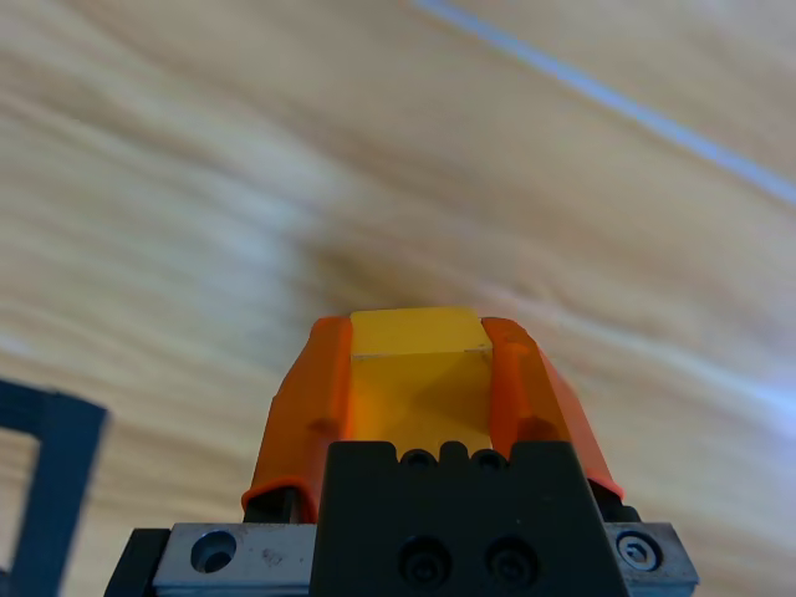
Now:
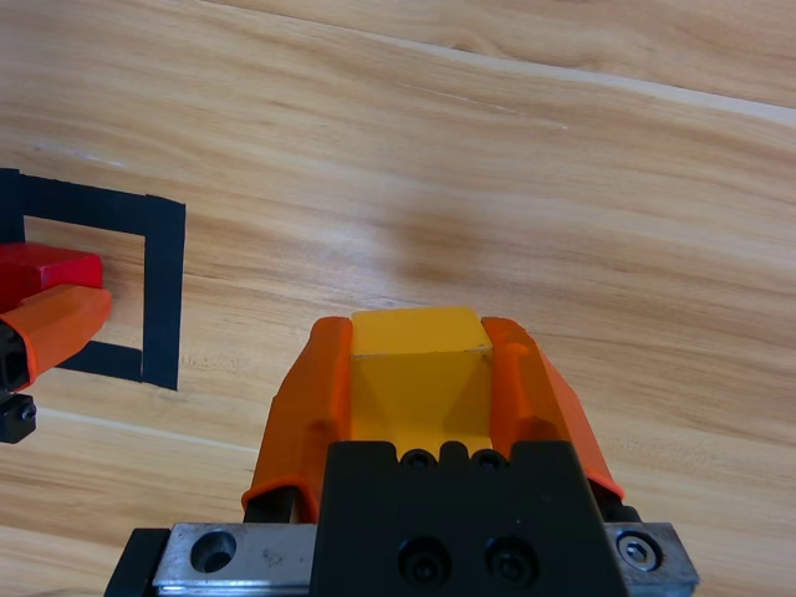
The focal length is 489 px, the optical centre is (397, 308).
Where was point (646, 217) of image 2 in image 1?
[655, 479]
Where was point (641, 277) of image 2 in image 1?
hidden
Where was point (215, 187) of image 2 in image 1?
[160, 393]
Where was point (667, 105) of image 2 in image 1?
[706, 383]
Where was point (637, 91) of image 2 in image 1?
[683, 366]
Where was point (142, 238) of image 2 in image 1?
[33, 439]
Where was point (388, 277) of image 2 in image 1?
hidden
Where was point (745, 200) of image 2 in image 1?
[747, 474]
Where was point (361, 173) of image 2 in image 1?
hidden
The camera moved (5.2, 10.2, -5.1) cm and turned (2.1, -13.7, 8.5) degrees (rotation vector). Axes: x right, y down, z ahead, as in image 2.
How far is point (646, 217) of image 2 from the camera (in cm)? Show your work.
Same point in image 1: (655, 479)
Lens distortion: small
With the camera's turn undone = (655, 479) rotated by (-2.1, 13.7, -8.5) degrees = (866, 476)
Parallax in y = 476 - 217 = 259 px
Pixels from centre = 476 - 308 = 168 px
Depth = (focal length × move down - pixels from centre × move ahead) / parallax = (489 × 10.2 - 168 × (-5.1)) / 259 = (4987.8 - (-856.8)) / 259 = 5844.6 / 259 = 22.6 cm
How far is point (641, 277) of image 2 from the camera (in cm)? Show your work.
Same point in image 1: hidden, so can't triangulate
Depth ≈ 23.1 cm
